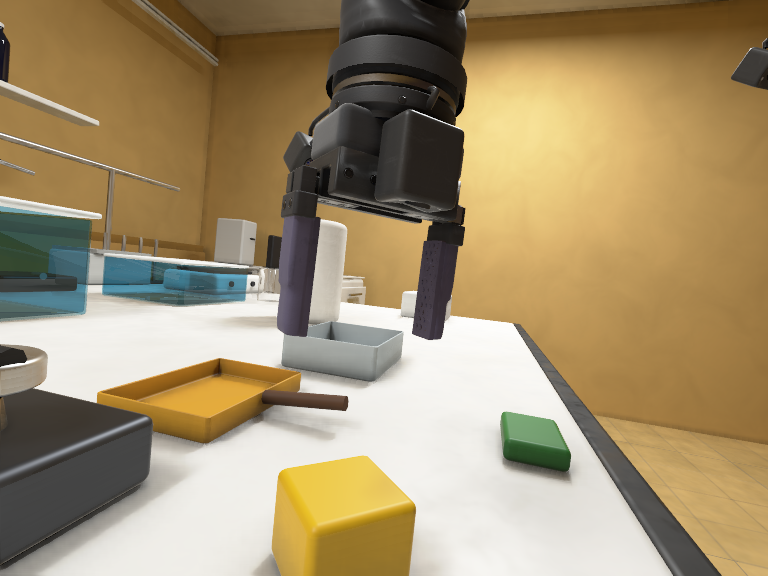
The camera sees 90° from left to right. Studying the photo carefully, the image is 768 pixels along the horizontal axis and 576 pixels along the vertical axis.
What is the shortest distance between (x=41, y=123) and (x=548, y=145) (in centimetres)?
387.6

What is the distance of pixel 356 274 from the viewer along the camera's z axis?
382.5 cm

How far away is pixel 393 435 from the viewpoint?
0.403 m

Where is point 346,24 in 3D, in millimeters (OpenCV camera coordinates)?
(-17, -122, 178)

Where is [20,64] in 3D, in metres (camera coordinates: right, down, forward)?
(-2.396, -1.473, 2.550)

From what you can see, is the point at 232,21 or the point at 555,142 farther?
the point at 232,21

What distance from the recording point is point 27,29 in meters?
2.567

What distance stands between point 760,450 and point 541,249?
2142mm

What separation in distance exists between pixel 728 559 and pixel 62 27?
4.895 metres

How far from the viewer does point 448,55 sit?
169 mm

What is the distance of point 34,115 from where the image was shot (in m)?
2.657

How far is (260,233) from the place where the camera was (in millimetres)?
4094

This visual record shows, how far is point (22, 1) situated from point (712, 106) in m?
4.993

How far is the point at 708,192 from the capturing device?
120.54 inches

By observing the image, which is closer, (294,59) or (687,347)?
(687,347)

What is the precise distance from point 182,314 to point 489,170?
3.076m

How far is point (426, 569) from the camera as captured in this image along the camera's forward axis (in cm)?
22.3

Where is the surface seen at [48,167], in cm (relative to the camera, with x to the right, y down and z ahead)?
(-240.4, -86.4, 277.3)

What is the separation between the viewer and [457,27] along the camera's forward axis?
0.184m

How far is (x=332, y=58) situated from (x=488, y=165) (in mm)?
3589

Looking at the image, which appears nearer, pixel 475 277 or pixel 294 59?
pixel 475 277
